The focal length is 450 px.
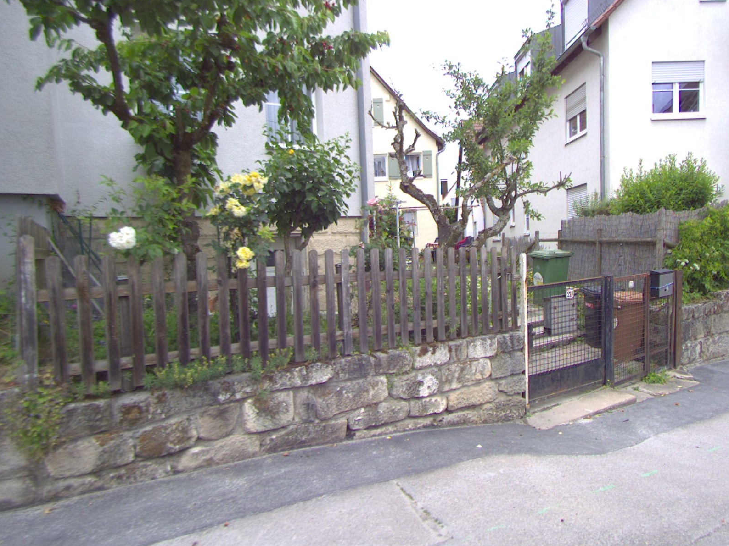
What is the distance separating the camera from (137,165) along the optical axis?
5.60m

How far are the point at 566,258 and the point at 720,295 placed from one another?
130 inches

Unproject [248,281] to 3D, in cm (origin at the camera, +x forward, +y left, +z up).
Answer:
(324, 82, -6)

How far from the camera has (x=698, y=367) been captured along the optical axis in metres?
6.13

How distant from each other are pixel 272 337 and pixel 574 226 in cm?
788

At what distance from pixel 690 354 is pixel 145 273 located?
23.5 feet

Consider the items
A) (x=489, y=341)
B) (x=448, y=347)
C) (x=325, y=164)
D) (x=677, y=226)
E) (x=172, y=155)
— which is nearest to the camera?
(x=172, y=155)

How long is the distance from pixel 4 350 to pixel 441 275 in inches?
129

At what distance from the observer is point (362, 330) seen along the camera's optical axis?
3663mm

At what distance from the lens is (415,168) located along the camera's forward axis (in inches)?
215

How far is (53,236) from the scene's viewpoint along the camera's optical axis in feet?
17.1

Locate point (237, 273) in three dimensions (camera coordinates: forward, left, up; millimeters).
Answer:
(3152, 873, 1)

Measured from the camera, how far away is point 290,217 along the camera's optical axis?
5059 mm

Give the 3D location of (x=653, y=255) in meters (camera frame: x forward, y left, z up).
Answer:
(6.55, -4.30, 0.26)

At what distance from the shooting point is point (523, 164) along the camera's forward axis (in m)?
5.54

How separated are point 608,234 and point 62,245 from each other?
27.0ft

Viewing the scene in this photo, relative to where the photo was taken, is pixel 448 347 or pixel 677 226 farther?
pixel 677 226

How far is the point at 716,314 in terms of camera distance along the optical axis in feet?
22.3

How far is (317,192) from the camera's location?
4.67 m

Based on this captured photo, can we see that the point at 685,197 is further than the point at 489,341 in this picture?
Yes

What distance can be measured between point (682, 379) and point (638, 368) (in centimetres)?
53

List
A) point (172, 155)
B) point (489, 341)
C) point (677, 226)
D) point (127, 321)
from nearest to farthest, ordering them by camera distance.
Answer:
point (127, 321), point (172, 155), point (489, 341), point (677, 226)

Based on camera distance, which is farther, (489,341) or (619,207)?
(619,207)
